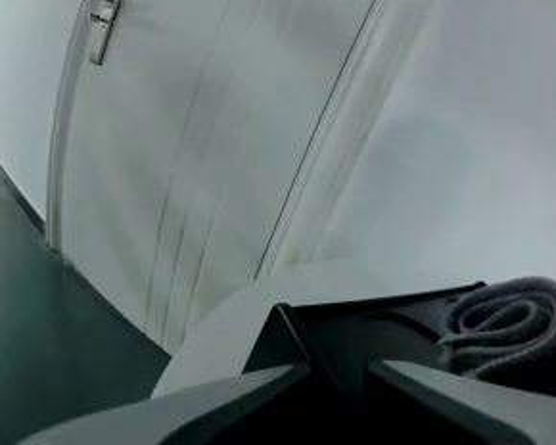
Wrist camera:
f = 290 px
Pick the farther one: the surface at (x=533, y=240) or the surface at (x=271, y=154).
surface at (x=271, y=154)
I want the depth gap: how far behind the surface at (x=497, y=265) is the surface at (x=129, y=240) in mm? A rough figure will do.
498
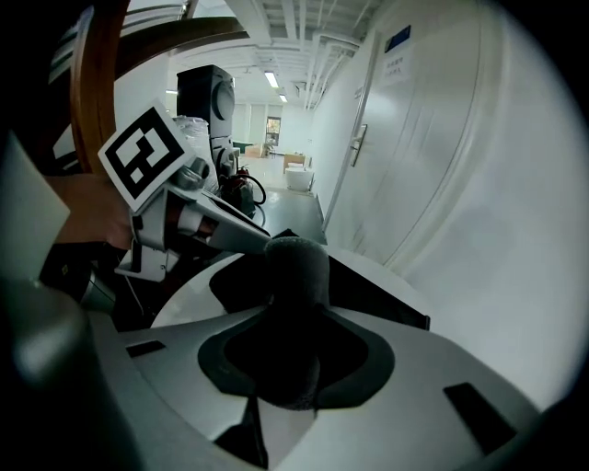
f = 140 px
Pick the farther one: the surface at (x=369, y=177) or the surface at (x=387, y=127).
surface at (x=369, y=177)
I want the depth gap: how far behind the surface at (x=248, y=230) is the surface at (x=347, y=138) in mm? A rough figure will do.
1040
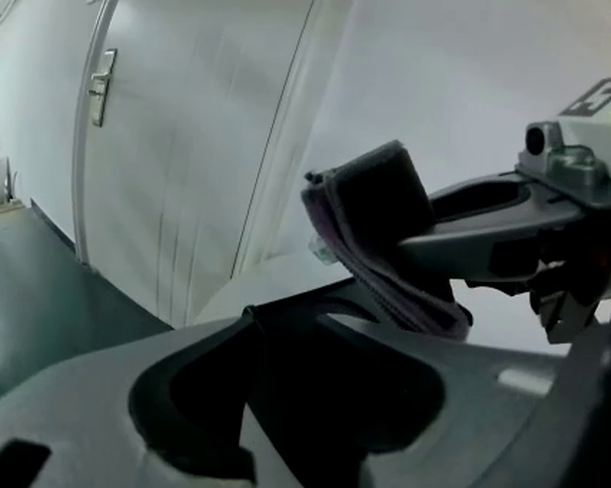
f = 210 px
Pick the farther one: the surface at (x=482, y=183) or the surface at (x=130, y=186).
surface at (x=130, y=186)
